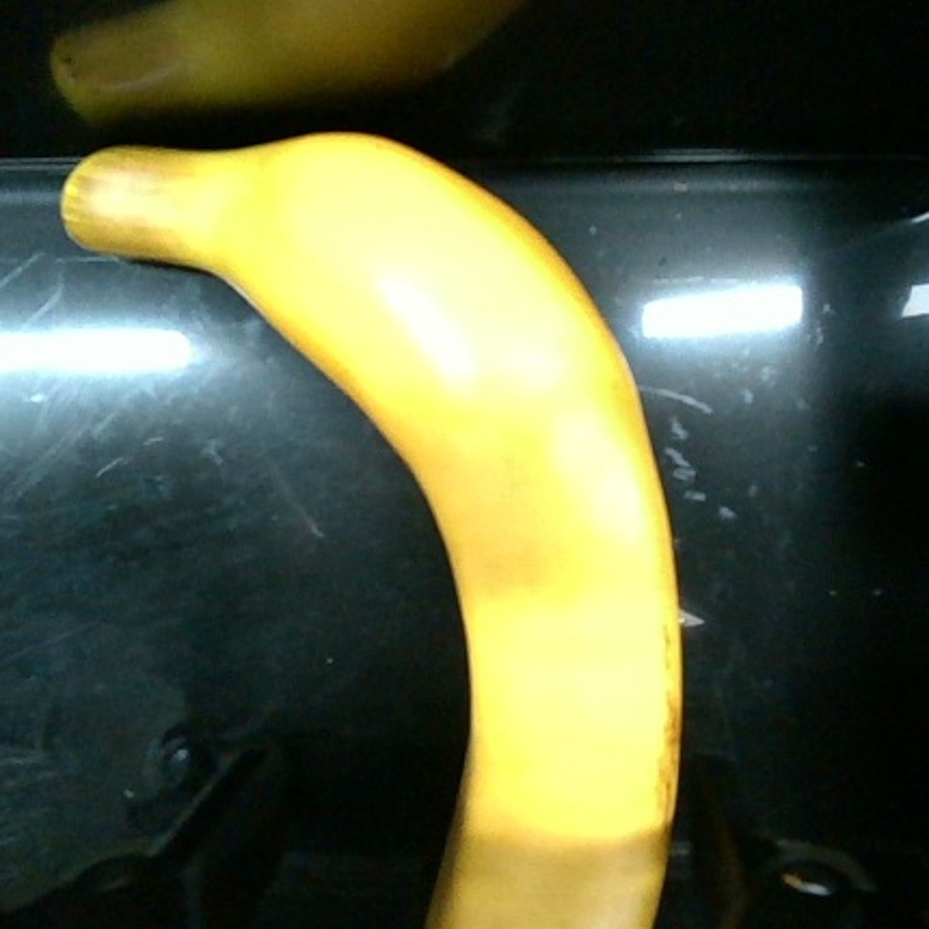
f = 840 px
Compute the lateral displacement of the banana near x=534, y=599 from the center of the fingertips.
Right 10 mm.
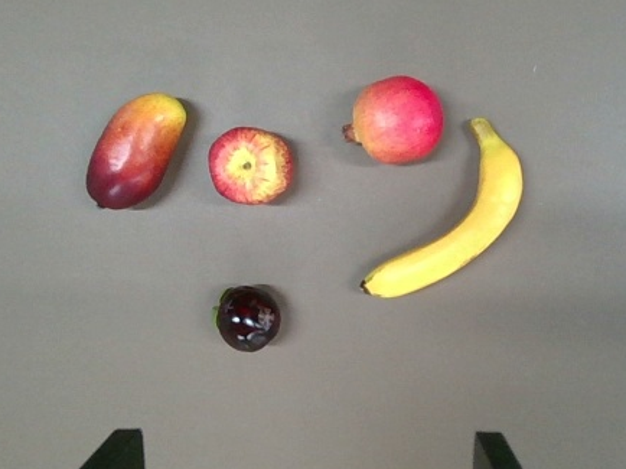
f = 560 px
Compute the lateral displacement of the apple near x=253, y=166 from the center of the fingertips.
Left 68 mm.
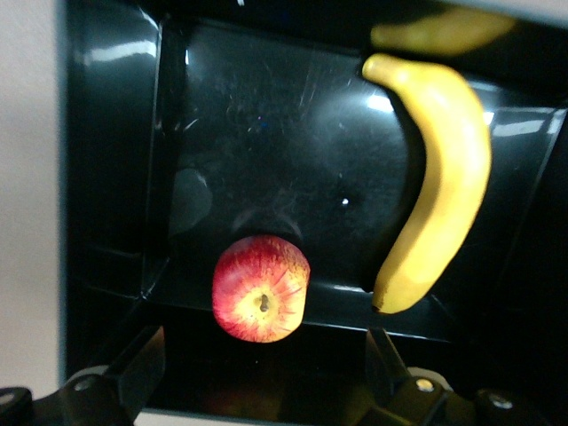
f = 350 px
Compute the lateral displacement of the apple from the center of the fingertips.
Left 6 mm.
